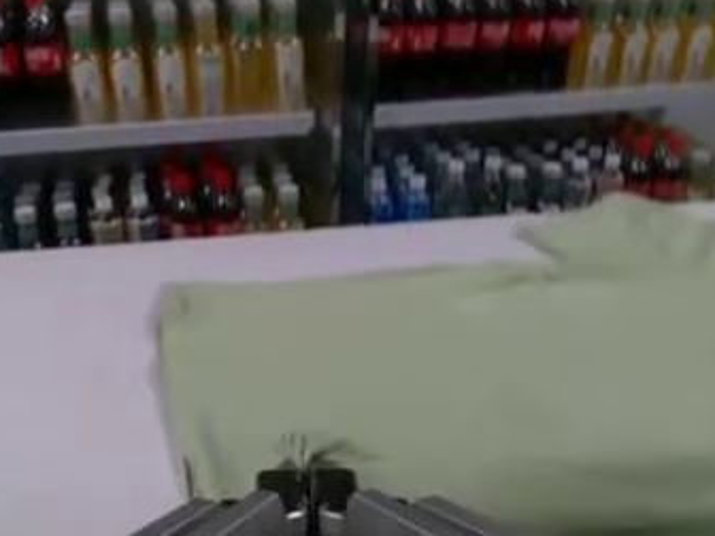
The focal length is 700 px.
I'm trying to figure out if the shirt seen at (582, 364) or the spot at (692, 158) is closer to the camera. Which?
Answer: The shirt seen at (582, 364)
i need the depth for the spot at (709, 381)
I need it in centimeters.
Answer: 45.0 cm
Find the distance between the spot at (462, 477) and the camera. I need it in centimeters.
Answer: 35.8 cm
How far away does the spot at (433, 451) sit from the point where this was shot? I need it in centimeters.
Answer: 37.6 cm
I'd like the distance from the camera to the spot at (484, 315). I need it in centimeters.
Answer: 51.6 cm
